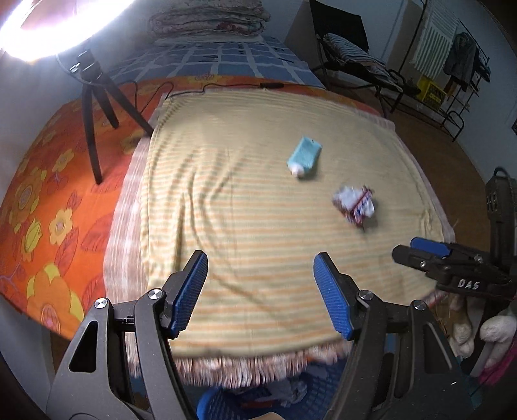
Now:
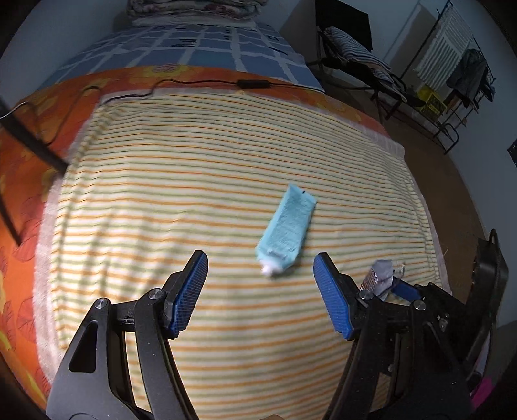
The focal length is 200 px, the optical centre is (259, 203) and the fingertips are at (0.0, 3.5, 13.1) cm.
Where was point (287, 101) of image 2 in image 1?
[296, 94]
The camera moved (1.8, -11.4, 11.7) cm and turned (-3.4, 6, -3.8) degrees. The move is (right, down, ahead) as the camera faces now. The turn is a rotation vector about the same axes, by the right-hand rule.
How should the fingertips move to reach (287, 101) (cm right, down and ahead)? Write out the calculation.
In image 1: (296, 94)
Lens distortion: too large to triangulate
Depth ≈ 29.8 cm
Right of the camera ≈ 4.6 cm
Down from the camera ≈ -16.9 cm
From the fingertips = (right, down, depth) − fingertips = (4.6, -16.9, 29.8) − (0.0, 3.5, 13.1) = (4.6, -20.4, 16.7) cm
Between the fingers? no
